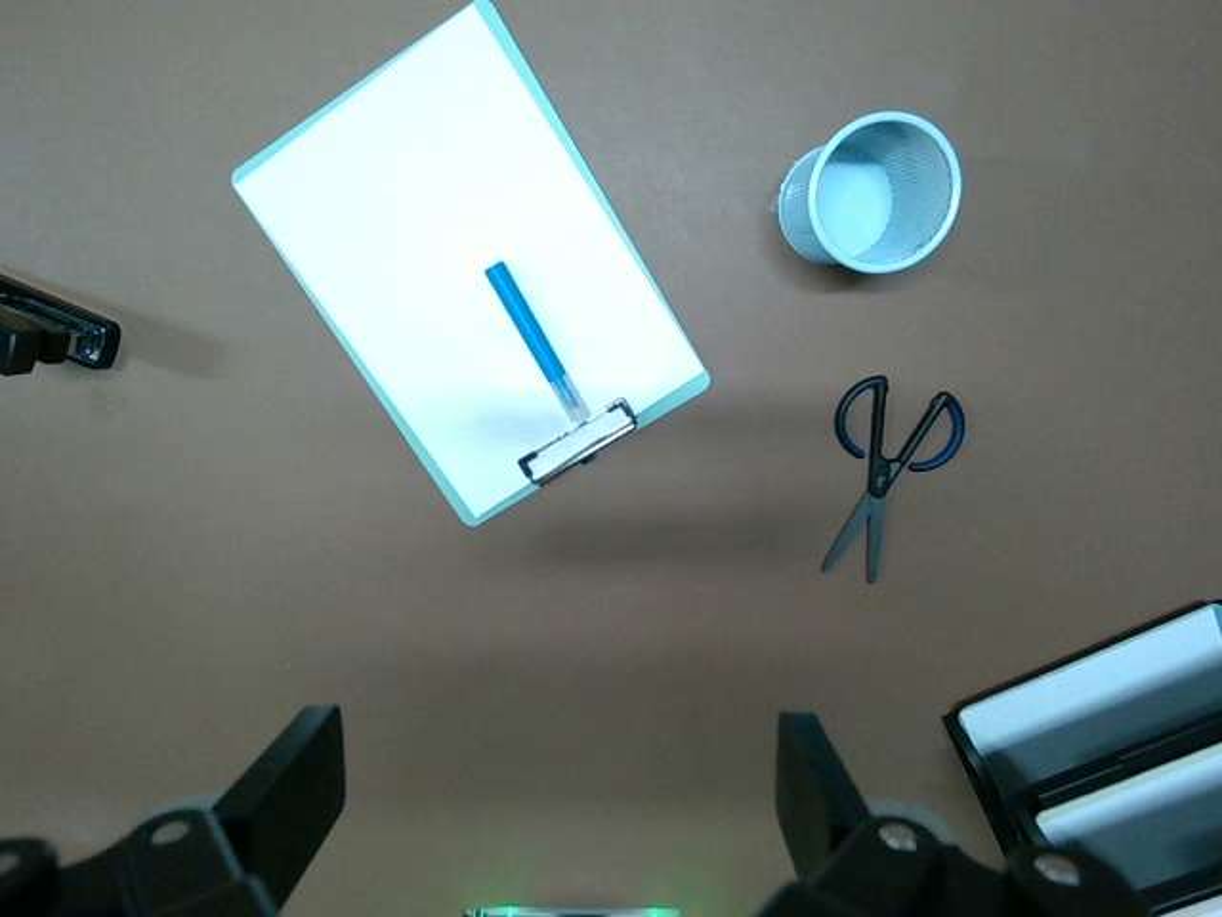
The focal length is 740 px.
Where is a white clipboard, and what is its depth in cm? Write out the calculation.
Pixel: (443, 170)
Edge pixels: (350, 354), (598, 189)
Span in the image = √((598 - 350)² + (354 - 189)²) = 298 px
Real span ≈ 22.0 cm
Distance = focal length × real span / span in the image = 740 × 22.0 / 298 = 54.6 cm
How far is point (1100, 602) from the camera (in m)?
0.59
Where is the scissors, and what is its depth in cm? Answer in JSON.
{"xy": [884, 469], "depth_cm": 56.8}
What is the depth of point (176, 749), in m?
0.64
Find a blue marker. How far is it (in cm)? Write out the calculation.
Pixel: (499, 276)
Edge pixels: (493, 265), (582, 421)
Span in the image = √((582 - 493)² + (421 - 265)²) = 180 px
Real span ≈ 13.0 cm
Distance = focal length × real span / span in the image = 740 × 13.0 / 180 = 53.4 cm
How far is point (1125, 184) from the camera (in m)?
0.52
